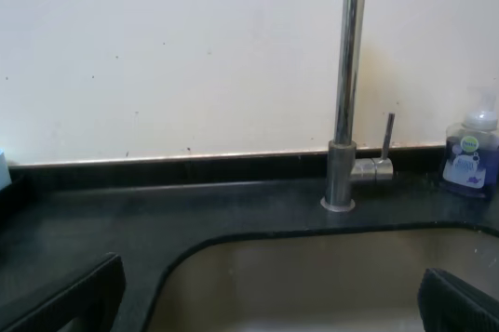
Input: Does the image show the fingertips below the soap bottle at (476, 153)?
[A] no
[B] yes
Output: B
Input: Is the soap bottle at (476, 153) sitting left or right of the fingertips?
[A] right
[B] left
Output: A
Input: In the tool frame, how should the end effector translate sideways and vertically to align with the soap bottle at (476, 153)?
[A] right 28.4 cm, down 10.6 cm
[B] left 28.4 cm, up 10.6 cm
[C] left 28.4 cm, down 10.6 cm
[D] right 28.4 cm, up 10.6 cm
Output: A
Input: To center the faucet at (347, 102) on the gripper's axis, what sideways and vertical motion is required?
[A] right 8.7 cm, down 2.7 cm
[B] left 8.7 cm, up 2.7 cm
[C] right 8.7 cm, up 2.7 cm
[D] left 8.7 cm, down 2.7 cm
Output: A
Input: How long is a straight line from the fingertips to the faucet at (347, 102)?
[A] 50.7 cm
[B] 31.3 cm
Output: B
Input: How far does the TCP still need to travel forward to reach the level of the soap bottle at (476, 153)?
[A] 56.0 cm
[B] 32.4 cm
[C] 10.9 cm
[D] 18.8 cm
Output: B
